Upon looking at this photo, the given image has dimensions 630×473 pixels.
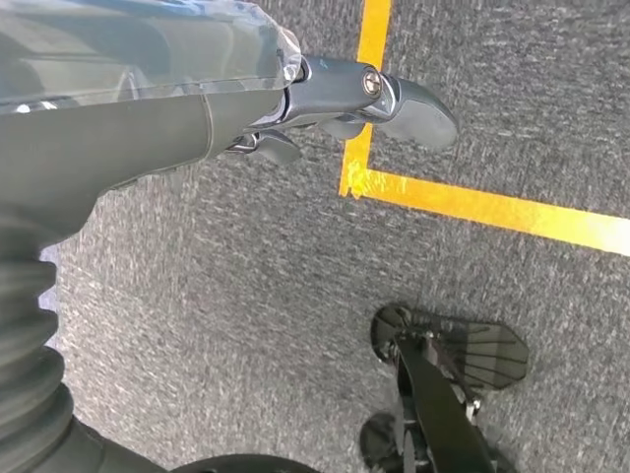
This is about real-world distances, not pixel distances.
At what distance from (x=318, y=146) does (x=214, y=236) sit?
18.9cm

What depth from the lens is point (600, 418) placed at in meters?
0.359

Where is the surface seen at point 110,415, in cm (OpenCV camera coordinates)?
(-32.8, 28.8, 70.6)

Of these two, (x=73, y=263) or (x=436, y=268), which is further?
(x=73, y=263)

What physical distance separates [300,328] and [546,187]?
308 millimetres

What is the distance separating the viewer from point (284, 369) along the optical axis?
52.6cm

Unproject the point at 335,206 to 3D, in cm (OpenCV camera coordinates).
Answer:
(2.4, -3.3, 47.9)

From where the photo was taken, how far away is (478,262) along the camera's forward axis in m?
0.404

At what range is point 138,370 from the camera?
0.663 m

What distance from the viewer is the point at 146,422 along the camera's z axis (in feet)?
2.179

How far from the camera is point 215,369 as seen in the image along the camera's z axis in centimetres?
58.4

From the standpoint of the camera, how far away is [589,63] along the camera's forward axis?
0.348 metres

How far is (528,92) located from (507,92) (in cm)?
1.8

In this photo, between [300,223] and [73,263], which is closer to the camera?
[300,223]

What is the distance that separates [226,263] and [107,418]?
0.372 meters

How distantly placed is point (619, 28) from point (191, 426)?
26.66 inches

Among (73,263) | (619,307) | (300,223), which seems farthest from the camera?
(73,263)

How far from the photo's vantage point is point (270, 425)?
21.44 inches

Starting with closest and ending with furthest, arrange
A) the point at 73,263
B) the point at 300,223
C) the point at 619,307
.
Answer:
the point at 619,307 < the point at 300,223 < the point at 73,263

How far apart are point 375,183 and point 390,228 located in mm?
50

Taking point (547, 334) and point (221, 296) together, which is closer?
point (547, 334)

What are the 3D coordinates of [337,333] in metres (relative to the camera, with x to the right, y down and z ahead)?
(0.026, 0.111, 0.487)

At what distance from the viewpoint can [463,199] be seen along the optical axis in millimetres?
409
